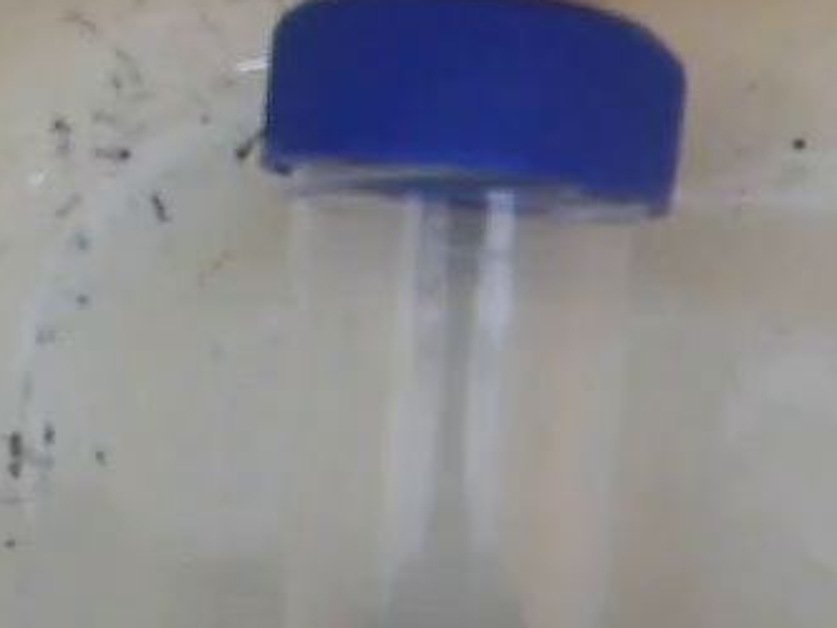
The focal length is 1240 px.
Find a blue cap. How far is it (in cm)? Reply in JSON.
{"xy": [470, 92], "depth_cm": 8.1}
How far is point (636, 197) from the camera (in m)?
0.090
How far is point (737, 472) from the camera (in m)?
0.120
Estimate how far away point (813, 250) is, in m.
0.116
